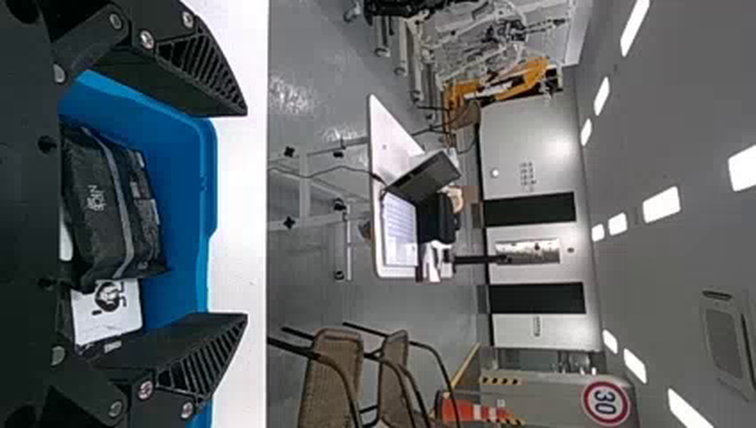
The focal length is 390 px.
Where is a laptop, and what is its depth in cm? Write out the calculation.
Position in the image: (425, 181)
Opposite edges: (386, 260), (438, 150)
Apparent size = √((438 − 386)² + (260 − 150)²) = 122 px
Real size ≈ 38.6 cm
Depth = focal length × real size ÷ apparent size = 390 × 38.6 ÷ 122 = 123.4 cm
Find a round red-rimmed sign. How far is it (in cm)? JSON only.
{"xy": [605, 402], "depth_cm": 405.0}
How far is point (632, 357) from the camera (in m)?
6.315
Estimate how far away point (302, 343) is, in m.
1.997
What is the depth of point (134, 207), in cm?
34.9
